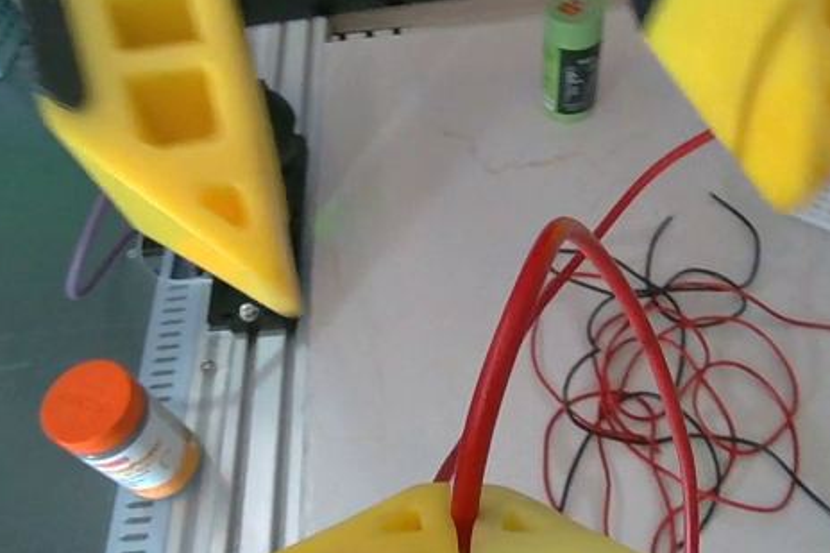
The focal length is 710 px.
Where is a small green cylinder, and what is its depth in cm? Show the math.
Location: (575, 13)
Edges: (545, 53), (598, 57)
Span in pixels = √((598 - 545)² + (57 - 53)²) = 53 px
Actual span ≈ 4.4 cm
Depth = focal length × actual span / span in pixels = 710 × 4.4 / 53 = 58.9 cm
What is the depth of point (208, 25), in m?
0.093
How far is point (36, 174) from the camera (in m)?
0.659
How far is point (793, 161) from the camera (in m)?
0.114
